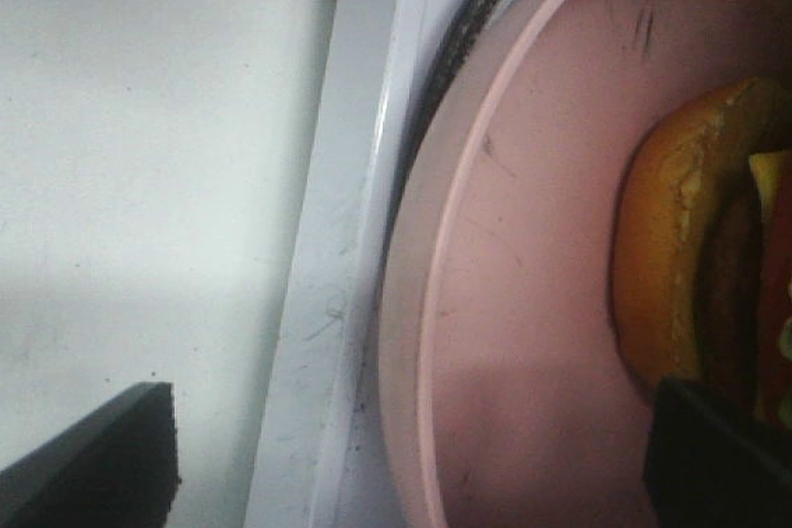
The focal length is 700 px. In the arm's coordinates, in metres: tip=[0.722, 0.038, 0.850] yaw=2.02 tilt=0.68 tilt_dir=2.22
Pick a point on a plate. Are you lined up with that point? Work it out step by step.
Plate: pixel (525, 363)
Spot straight below the gripper: (390, 418)
Error right in the image: about 0.068 m
Error up in the image: about -0.016 m, ignoring height (the point only appears above the landing spot because of the viewpoint)
Image right, in the arm's axes = (cos(yaw), sin(yaw)) = (cos(2.02), sin(2.02)) = (-0.434, 0.901)
Image up, in the arm's axes = (-sin(yaw), cos(yaw)) = (-0.901, -0.434)
Move = error right * image right + error up * image up = 0.068 * (-0.434, 0.901) + (-0.016) * (-0.901, -0.434) = (-0.015, 0.068) m
Goal = tip + move = (0.722, 0.038) + (-0.015, 0.068) = (0.707, 0.106) m
Length of the move = sqrt((-0.015)^2 + 0.068^2) = 0.070 m
Lined up (within 0.02 m)? 0.070 >= 0.02, so no
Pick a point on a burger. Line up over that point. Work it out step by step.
Burger: pixel (720, 266)
Spot straight below the gripper: (390, 418)
Error right in the image: about 0.103 m
Error up in the image: about 0.014 m
Image right, in the arm's axes = (cos(yaw), sin(yaw)) = (cos(2.02), sin(2.02)) = (-0.434, 0.901)
Image up, in the arm's axes = (-sin(yaw), cos(yaw)) = (-0.901, -0.434)
Move = error right * image right + error up * image up = 0.103 * (-0.434, 0.901) + 0.014 * (-0.901, -0.434) = (-0.057, 0.087) m
Goal = tip + move = (0.722, 0.038) + (-0.057, 0.087) = (0.665, 0.125) m
Length of the move = sqrt((-0.057)^2 + 0.087^2) = 0.104 m
Already lined up (within 0.02 m)? 0.104 >= 0.02, so no
